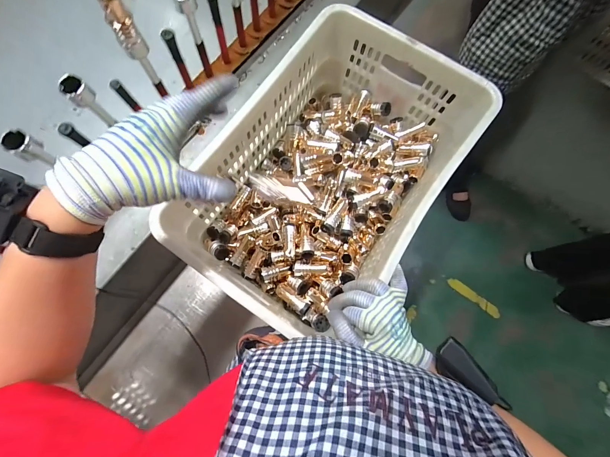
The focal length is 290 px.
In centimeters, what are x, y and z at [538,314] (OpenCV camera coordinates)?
(100.7, 37.0, 130.1)

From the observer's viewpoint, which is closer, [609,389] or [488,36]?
[488,36]

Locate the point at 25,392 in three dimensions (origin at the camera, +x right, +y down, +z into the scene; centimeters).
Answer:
(-23.3, 13.6, 23.2)

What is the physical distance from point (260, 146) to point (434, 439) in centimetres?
52.7

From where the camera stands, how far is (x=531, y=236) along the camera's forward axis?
1369 mm

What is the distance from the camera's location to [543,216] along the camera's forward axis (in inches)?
53.70

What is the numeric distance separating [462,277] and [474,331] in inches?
9.49

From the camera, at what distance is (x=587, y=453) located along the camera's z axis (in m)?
1.198

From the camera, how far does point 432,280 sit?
1.329 meters

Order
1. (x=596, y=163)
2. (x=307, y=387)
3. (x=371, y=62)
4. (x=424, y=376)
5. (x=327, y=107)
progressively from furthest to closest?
(x=596, y=163) → (x=327, y=107) → (x=371, y=62) → (x=424, y=376) → (x=307, y=387)

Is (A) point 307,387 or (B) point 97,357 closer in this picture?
(A) point 307,387

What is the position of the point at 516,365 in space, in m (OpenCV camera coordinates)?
(0.921, 0.595, 1.318)

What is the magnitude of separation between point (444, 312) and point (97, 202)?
140.9 cm

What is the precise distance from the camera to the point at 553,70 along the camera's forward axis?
88.4 cm

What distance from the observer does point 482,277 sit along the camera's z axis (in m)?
1.362

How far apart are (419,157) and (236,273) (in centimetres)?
44.7

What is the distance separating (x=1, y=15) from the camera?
676 millimetres

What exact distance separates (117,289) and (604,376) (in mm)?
1833

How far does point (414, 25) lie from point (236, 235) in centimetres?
82.5

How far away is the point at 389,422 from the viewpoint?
0.214 m

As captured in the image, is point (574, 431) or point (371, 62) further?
point (574, 431)

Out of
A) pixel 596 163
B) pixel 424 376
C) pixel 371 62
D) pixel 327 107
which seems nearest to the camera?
pixel 424 376

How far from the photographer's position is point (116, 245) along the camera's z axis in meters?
0.498
